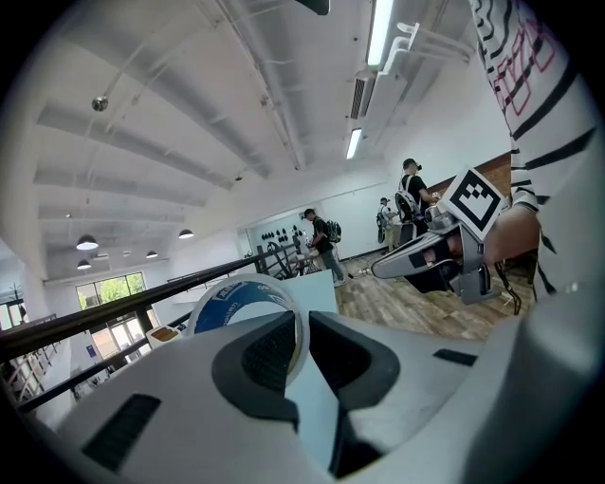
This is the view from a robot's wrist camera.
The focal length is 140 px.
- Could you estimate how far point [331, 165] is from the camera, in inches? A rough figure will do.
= 188
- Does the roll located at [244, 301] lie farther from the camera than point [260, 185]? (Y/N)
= N
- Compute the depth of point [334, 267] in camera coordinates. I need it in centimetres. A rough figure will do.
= 297
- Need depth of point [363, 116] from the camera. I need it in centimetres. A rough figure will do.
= 200
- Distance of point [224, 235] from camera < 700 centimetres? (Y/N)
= Y
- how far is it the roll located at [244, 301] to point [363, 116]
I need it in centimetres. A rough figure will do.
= 323
